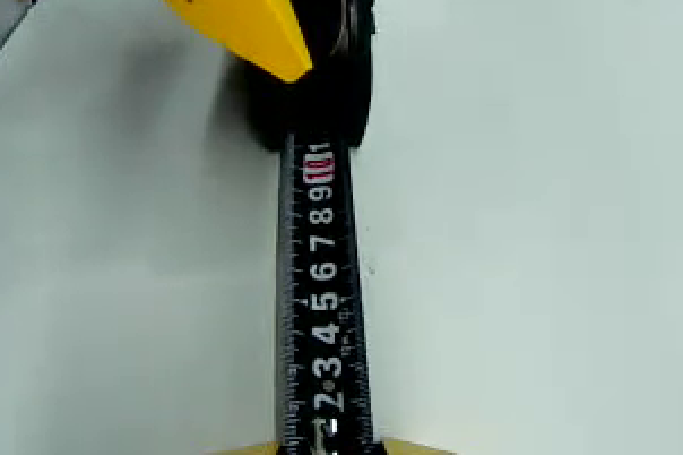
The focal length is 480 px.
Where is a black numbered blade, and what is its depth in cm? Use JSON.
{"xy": [326, 422], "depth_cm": 11.6}
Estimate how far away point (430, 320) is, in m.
0.146
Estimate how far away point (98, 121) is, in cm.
20.7
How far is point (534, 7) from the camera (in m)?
0.235
